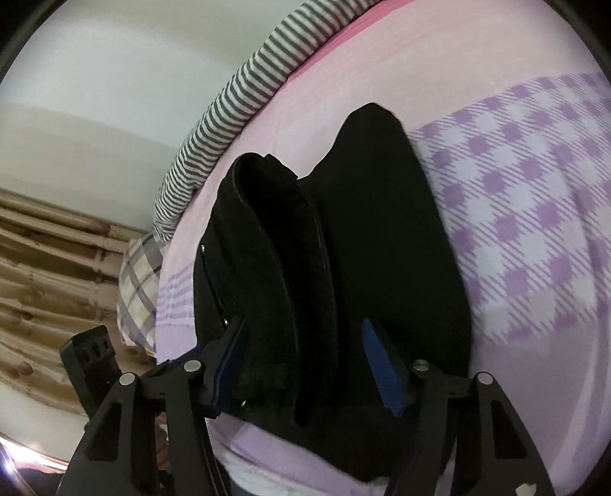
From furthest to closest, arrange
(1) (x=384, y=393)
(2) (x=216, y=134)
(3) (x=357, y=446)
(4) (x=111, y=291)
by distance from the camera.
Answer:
(4) (x=111, y=291) > (2) (x=216, y=134) > (3) (x=357, y=446) > (1) (x=384, y=393)

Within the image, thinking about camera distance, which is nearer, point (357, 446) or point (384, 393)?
point (384, 393)

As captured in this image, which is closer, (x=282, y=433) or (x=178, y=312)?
(x=282, y=433)

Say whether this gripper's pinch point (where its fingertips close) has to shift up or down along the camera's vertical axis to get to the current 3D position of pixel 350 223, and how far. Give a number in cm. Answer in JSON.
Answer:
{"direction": "up", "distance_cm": 5.7}

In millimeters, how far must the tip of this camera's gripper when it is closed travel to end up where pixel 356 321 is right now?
29

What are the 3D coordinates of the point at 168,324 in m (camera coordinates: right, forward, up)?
(-0.349, 0.514, -0.172)

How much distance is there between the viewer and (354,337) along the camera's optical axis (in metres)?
0.124

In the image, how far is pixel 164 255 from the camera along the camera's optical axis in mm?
776

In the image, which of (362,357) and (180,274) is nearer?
(362,357)

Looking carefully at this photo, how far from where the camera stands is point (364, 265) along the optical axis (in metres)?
0.127

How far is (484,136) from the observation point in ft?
0.297

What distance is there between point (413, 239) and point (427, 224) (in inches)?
0.44

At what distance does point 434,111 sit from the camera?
0.387 ft

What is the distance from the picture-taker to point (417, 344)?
96 millimetres

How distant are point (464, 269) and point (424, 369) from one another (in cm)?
5.5

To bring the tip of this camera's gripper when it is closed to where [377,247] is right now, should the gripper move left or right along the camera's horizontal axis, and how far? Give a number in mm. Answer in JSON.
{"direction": "right", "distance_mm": 38}

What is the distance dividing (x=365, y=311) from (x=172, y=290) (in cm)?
57.4

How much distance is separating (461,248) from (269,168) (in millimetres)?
124

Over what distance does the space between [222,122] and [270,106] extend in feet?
0.340

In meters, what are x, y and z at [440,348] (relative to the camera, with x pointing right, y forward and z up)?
(0.062, 0.087, -0.041)

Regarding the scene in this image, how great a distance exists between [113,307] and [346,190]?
1.279 metres

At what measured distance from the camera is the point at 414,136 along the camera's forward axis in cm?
12.8

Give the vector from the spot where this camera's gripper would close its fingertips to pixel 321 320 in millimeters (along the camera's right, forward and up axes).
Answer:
(9, 3, 0)

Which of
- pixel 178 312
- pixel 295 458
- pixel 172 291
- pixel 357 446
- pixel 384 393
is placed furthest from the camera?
pixel 172 291

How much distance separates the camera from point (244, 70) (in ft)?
1.026

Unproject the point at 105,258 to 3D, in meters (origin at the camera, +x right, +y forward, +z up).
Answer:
(-1.040, 0.897, -0.002)

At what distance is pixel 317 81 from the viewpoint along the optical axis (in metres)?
0.245
